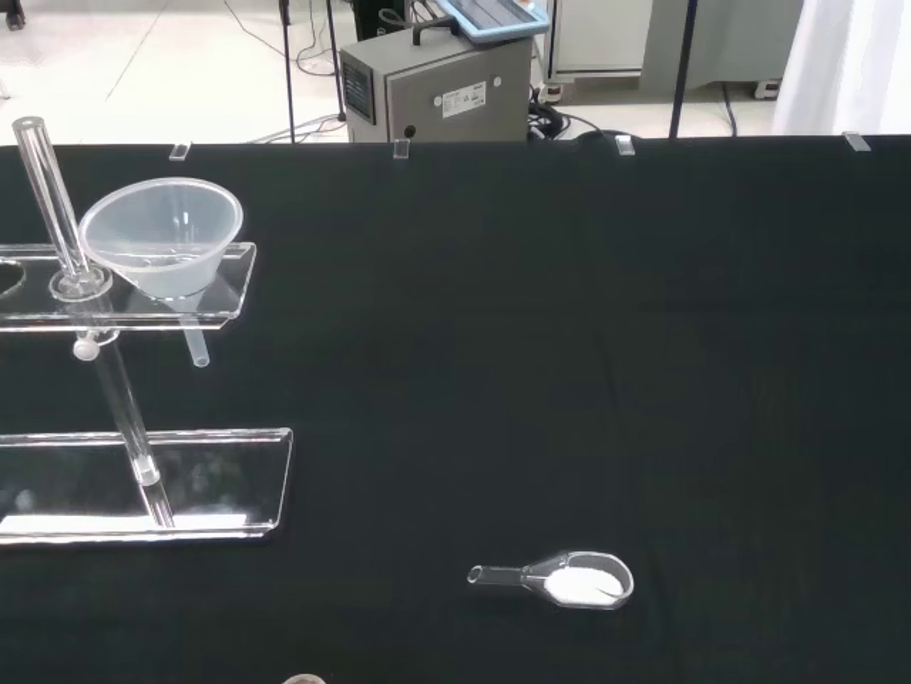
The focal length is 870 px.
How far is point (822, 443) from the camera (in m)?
0.672
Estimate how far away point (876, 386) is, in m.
0.721
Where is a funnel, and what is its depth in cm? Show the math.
Location: (161, 235)
Opposite edges: (130, 283), (184, 179)
Apparent size = √((184 - 130)² + (283 - 179)²) = 117 px
Physical size ≈ 7.2 cm
Depth = focal length × physical size / apparent size = 870 × 7.2 / 117 = 53.5 cm
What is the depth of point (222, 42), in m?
2.797
